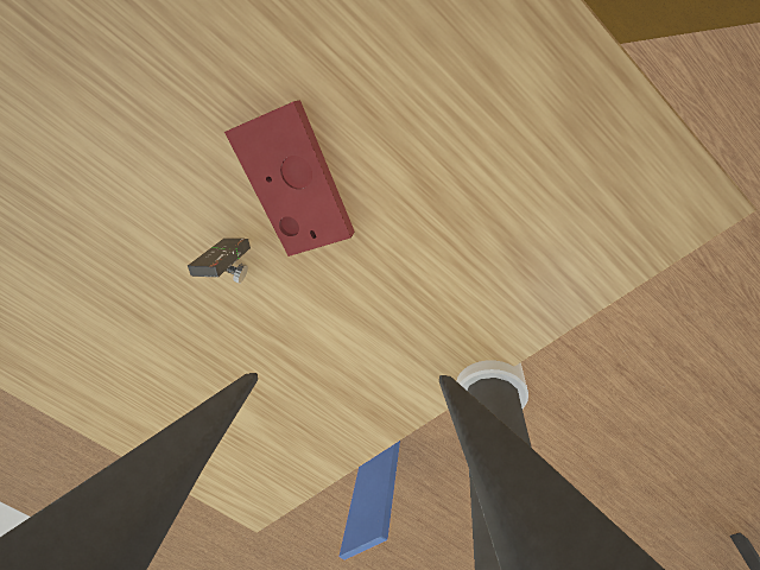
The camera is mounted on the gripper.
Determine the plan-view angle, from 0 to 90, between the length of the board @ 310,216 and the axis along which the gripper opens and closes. 68 deg
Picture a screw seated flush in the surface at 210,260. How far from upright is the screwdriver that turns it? 89 deg
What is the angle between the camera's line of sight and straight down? 31 deg
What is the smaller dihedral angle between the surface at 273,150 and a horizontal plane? 0 deg
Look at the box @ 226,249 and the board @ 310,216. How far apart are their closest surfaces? 5 centimeters
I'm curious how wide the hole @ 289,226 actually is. 2 centimeters
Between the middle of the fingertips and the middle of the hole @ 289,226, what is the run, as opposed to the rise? 12 centimeters
